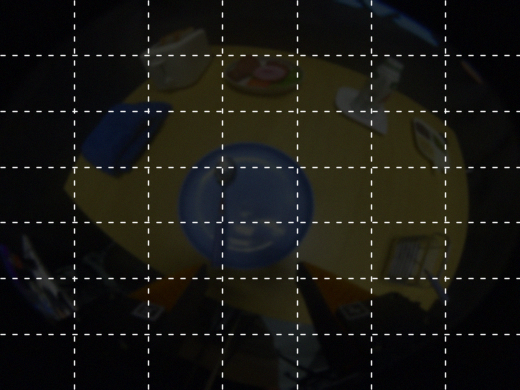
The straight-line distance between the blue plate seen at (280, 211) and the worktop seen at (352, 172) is 16.2 cm.
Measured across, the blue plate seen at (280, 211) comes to 21.1 cm.
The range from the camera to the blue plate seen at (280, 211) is 28.4 cm.
